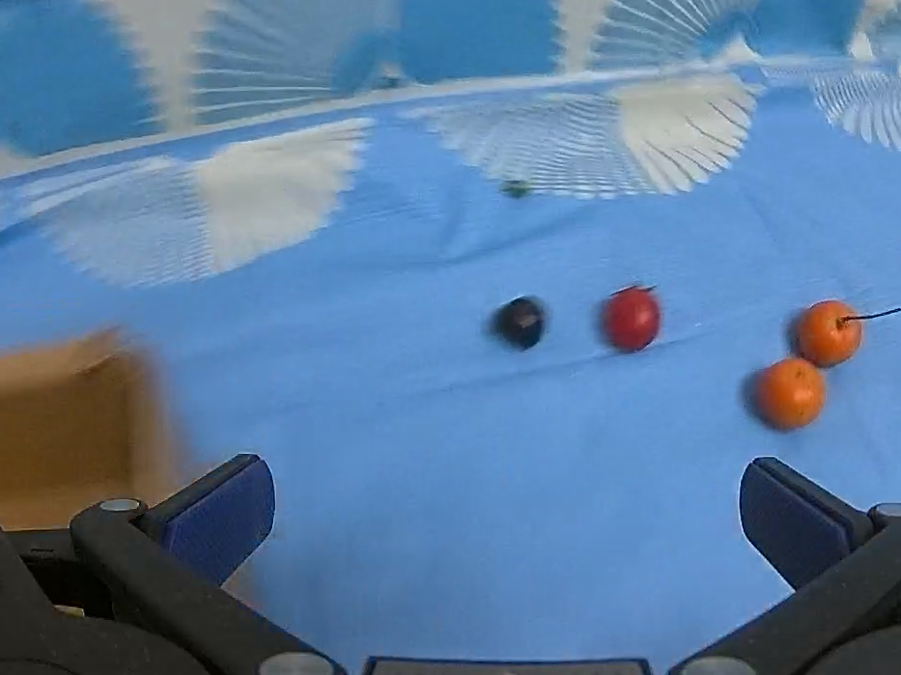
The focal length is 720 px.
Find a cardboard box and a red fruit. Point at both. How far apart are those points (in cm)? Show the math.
Cardboard box: pixel (35, 435), depth ≈ 25.5 cm
Red fruit: pixel (630, 317), depth ≈ 38.4 cm
Offset in the image plane ≈ 27.2 cm
Depth offset = 38.4 - 25.5 = 12.9 cm
Total distance = √(offset in the image plane² + depth offset²) = √(27.2² + 12.9²) = 30.1 cm
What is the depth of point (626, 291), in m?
0.39
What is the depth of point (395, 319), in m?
0.40
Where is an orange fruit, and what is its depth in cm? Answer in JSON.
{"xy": [791, 391], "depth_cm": 35.6}
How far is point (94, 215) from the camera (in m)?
0.43
